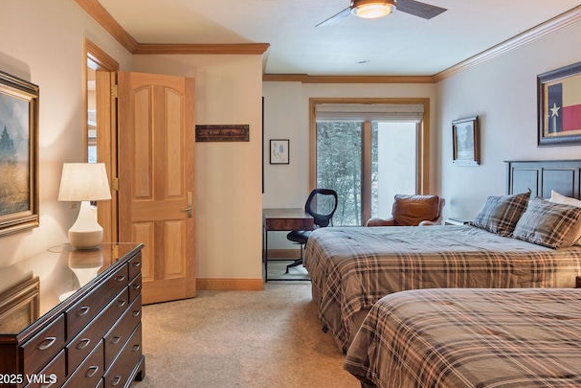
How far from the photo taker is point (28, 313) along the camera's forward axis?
1409 mm

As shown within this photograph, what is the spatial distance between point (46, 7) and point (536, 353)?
310cm

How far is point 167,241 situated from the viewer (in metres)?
4.18

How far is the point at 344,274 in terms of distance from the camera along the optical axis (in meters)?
2.88

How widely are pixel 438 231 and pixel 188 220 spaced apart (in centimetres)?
240

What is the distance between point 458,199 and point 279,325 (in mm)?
3216

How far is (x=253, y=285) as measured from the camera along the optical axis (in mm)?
4619

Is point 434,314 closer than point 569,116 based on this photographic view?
Yes

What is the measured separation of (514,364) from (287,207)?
4.92 metres

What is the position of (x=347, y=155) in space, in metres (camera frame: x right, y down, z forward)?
(0.84, -0.56, 6.33)

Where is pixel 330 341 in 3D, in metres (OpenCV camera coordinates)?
(0.30, 1.10, 3.24)

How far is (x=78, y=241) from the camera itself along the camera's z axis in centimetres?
256

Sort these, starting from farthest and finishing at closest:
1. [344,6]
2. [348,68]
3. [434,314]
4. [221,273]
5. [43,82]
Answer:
[348,68] → [221,273] → [344,6] → [43,82] → [434,314]

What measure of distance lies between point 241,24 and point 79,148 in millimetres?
1746

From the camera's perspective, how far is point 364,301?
2.78m

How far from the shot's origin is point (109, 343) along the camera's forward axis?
2.06 m

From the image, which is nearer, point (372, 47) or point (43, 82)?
point (43, 82)

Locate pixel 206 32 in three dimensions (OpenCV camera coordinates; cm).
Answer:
(-79, -152, 406)

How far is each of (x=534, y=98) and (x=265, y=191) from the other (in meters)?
3.45

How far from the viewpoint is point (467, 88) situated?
531 centimetres

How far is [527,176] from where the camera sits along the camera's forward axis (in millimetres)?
4123

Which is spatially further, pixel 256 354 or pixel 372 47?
pixel 372 47

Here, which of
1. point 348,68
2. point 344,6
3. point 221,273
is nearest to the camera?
point 344,6
